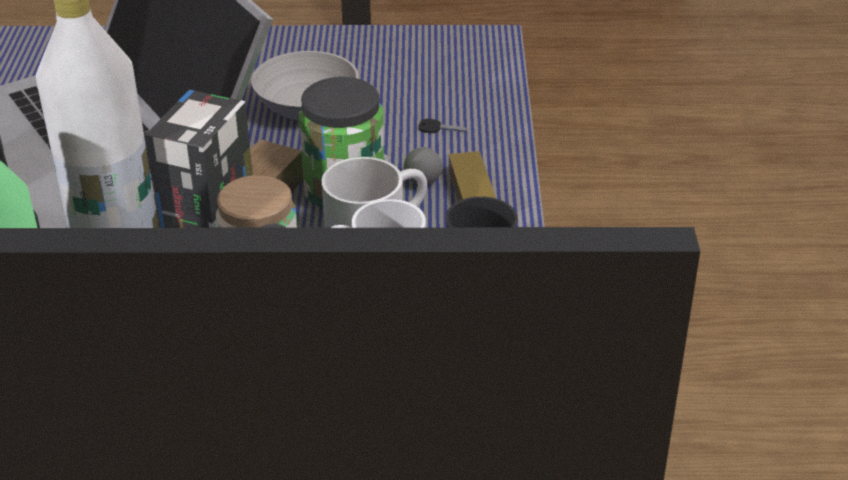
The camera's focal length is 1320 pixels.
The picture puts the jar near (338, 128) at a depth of 4.5 ft.
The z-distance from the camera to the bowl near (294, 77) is 5.3 ft.
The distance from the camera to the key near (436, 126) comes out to 5.1 ft.
